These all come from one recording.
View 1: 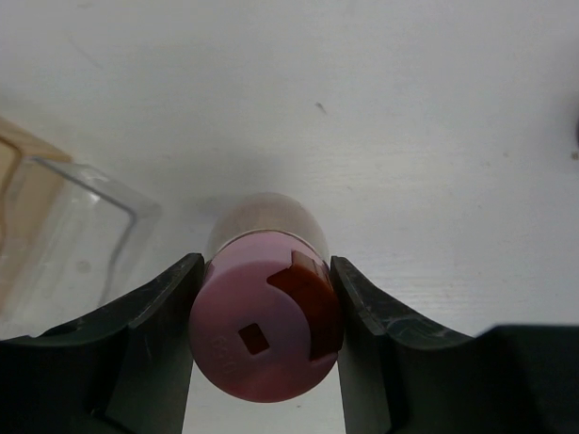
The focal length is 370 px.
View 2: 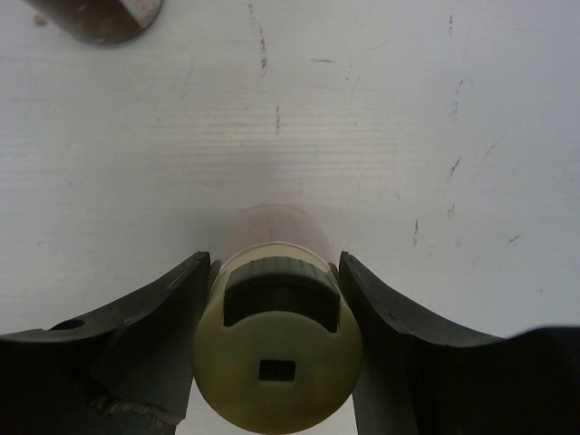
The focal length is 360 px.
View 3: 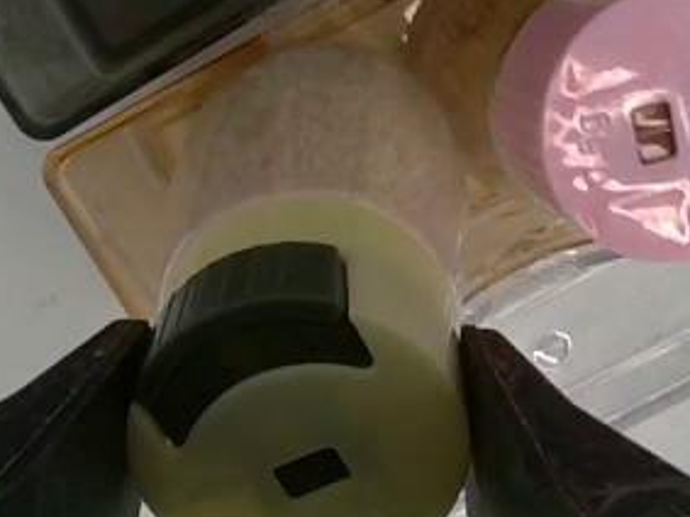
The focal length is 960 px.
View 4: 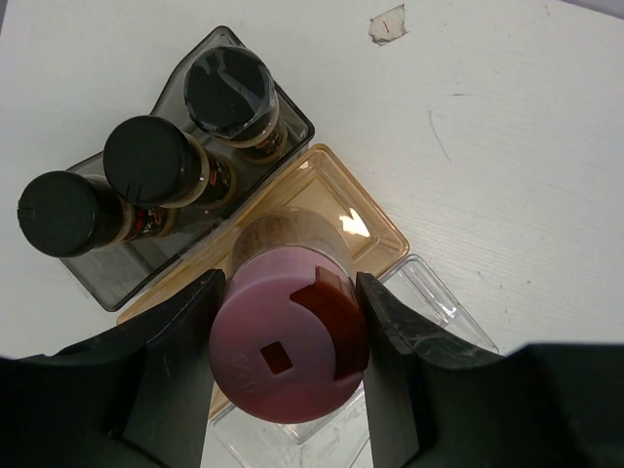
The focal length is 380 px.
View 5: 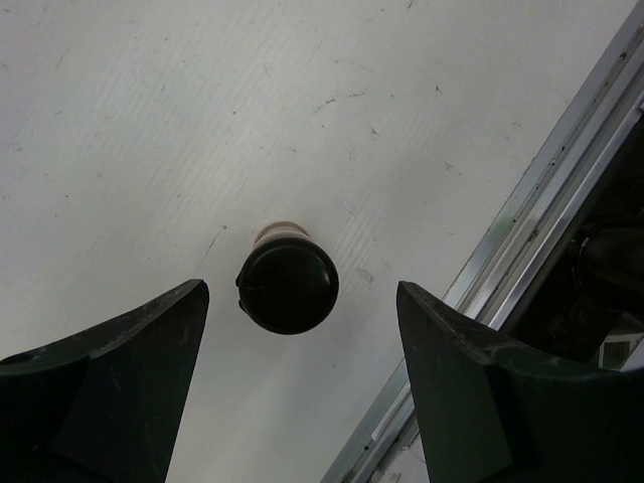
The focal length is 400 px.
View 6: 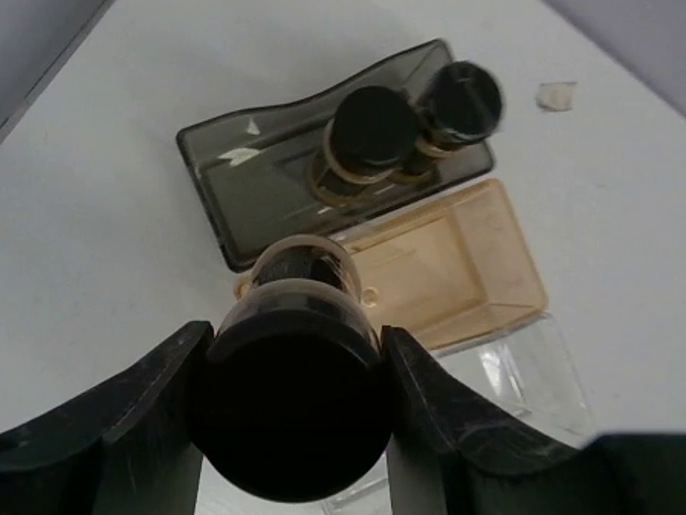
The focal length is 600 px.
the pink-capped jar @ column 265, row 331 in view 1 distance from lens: 10.7 centimetres.
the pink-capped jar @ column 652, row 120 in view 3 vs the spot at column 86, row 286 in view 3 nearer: The pink-capped jar @ column 652, row 120 in view 3.
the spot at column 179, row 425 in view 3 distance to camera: 12.1 centimetres.
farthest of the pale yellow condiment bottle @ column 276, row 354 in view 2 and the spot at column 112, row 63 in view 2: The spot at column 112, row 63 in view 2.
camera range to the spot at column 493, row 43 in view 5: 25.8 centimetres.
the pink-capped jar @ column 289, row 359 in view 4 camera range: 10.8 centimetres.
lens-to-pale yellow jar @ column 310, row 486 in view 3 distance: 12.6 centimetres.
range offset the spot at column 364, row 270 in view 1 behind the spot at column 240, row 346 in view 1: 20.0 centimetres.
